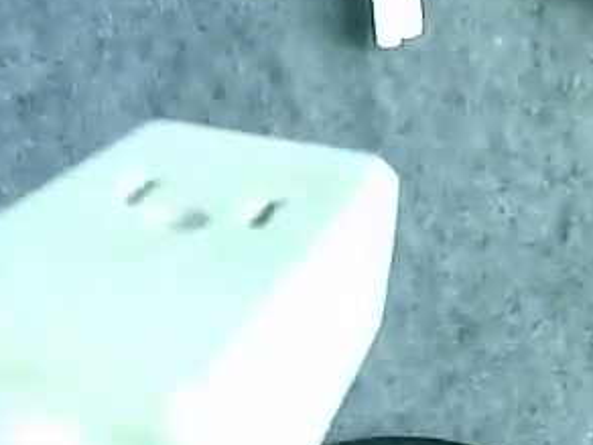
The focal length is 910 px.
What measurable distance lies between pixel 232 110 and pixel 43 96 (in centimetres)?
4.5

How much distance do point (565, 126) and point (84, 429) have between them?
18.9 centimetres

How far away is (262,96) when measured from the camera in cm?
23.0

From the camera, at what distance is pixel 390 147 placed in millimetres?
236

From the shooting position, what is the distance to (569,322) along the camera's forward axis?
0.250 metres

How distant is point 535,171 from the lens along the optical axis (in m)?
0.242

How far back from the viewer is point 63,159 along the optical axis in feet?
0.741

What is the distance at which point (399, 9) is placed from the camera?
216 mm

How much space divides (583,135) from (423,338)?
0.067 meters

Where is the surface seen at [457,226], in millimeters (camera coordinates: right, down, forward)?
(42, 1, 242)

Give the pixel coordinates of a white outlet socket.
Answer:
[175,350]

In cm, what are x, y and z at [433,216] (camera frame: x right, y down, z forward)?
(3.6, -0.2, 24.0)

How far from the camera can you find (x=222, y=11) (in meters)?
0.226

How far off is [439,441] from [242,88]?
109mm

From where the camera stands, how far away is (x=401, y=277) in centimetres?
24.1
